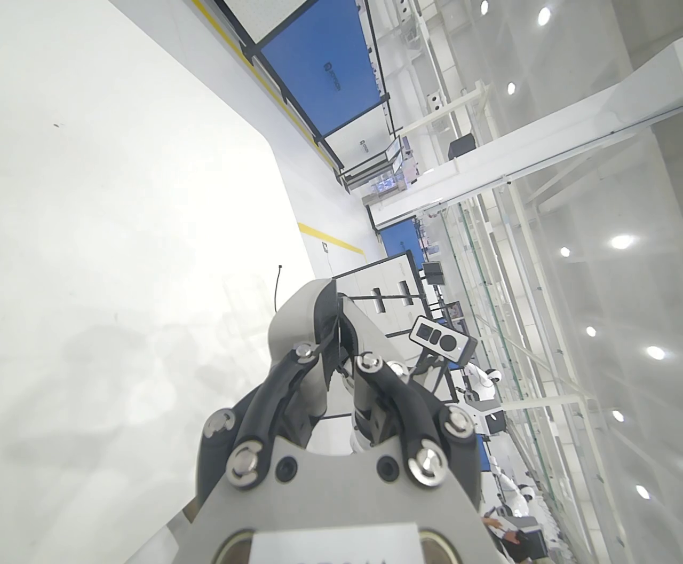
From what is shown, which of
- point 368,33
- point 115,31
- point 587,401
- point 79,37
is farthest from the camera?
point 587,401

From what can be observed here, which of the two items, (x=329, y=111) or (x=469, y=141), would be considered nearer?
(x=329, y=111)

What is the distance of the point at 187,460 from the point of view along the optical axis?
0.223 meters

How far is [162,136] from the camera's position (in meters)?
0.309

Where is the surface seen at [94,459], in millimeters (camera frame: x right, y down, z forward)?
(-176, 115, 168)

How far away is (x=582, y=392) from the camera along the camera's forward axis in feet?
11.751

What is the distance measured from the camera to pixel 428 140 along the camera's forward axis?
412.8 cm

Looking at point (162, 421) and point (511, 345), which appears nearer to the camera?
point (162, 421)

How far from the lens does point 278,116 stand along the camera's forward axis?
210.6 centimetres

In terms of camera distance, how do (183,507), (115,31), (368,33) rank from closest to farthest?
(183,507)
(115,31)
(368,33)

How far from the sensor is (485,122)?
12.816 ft

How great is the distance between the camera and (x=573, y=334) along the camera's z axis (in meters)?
3.727

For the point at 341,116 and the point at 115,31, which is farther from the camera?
the point at 341,116

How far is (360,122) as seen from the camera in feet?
9.382

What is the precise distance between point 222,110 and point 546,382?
5648mm

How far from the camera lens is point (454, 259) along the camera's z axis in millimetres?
4520

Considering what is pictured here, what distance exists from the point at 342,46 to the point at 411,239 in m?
2.775

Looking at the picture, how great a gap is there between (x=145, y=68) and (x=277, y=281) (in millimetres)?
335

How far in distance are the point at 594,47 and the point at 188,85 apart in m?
3.808

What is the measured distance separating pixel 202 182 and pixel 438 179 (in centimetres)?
370.9

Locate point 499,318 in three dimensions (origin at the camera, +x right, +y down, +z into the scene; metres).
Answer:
(2.961, 0.360, 4.401)

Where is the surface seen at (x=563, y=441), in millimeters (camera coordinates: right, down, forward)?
(3803, 2418, 3958)

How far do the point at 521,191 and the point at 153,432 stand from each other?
17.071ft
